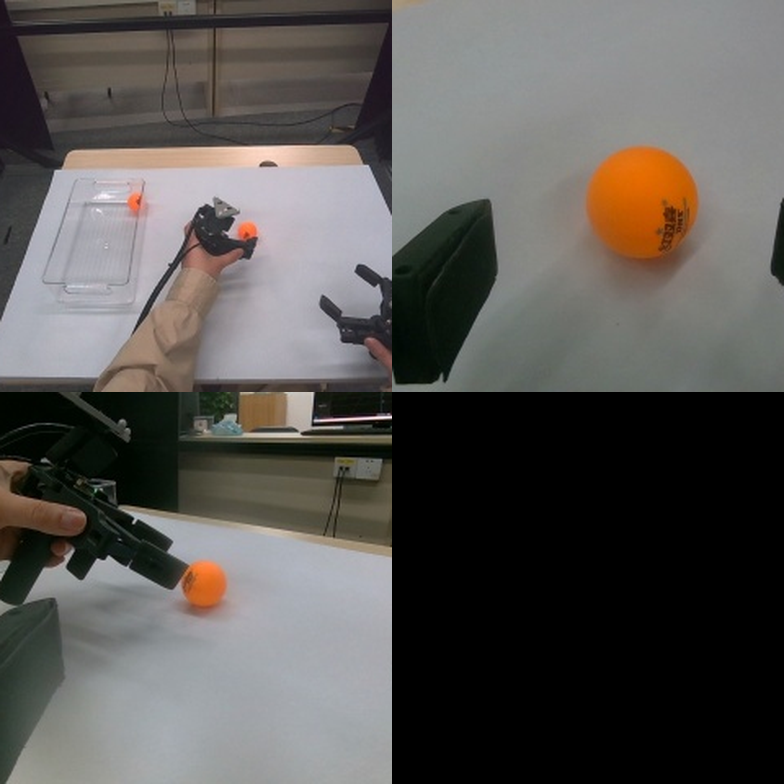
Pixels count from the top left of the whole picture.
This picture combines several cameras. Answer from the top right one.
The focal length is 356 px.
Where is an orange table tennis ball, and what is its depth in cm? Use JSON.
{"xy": [642, 201], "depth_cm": 11.2}
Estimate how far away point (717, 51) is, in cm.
22.5
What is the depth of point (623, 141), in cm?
17.5
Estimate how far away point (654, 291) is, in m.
0.13
